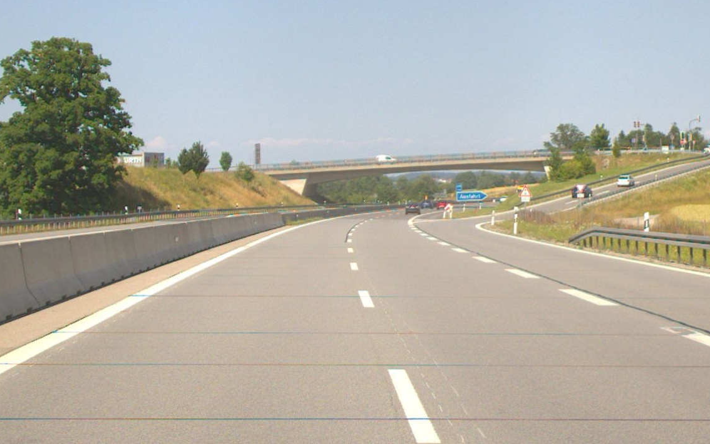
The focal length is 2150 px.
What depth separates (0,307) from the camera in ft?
89.5

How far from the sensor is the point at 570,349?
22132mm

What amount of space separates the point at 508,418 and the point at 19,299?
14.8 m

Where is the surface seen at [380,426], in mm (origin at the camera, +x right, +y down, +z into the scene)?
(178, 1373, 14514)

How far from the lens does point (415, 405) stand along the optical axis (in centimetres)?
1606

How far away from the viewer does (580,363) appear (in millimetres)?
20252

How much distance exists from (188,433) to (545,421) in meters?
2.60

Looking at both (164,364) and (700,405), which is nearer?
(700,405)

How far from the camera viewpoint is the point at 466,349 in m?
22.1

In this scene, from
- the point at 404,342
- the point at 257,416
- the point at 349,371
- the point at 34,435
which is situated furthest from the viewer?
the point at 404,342

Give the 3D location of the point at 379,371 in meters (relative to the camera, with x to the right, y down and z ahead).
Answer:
(0.22, 1.32, 19.01)

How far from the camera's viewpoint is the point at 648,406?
1618cm

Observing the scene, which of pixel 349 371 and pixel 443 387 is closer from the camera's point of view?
pixel 443 387

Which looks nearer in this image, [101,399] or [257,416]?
[257,416]

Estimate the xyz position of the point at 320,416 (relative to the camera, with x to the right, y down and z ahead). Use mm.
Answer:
(-245, 1378, 15275)

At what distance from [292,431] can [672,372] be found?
19.9 feet

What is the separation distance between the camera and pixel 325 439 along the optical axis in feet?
45.2

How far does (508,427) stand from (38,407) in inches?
140

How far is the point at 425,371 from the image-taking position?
62.4 feet

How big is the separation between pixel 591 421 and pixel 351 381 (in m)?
3.58

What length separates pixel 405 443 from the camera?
13.5 m

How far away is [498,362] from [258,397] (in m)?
4.06

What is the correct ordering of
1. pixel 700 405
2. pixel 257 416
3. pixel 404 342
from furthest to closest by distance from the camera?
1. pixel 404 342
2. pixel 700 405
3. pixel 257 416
